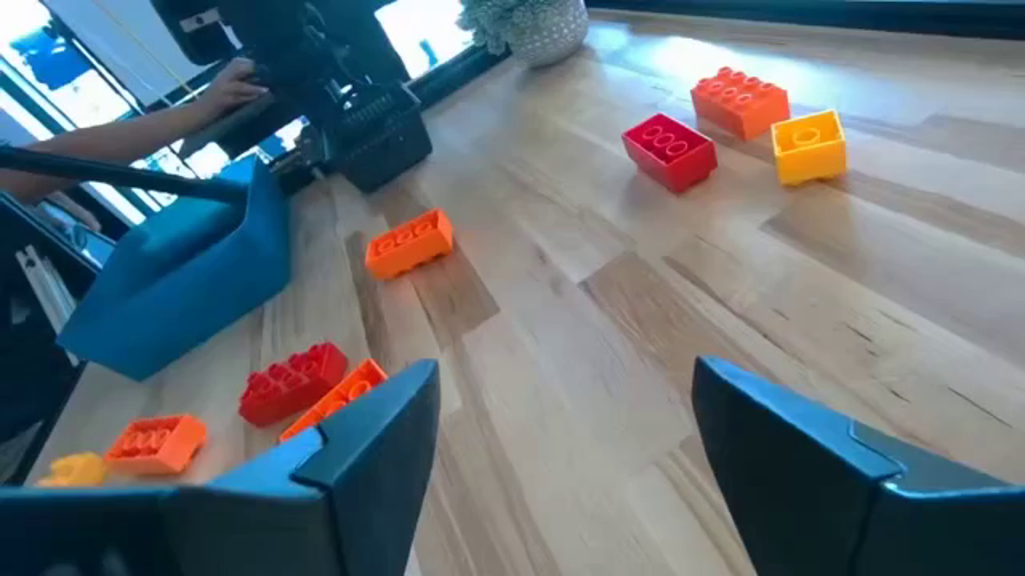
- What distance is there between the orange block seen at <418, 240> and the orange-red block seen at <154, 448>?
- 21.7 cm
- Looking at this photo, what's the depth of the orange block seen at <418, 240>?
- 37.8 cm
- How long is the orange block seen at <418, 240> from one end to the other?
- 6.8 cm
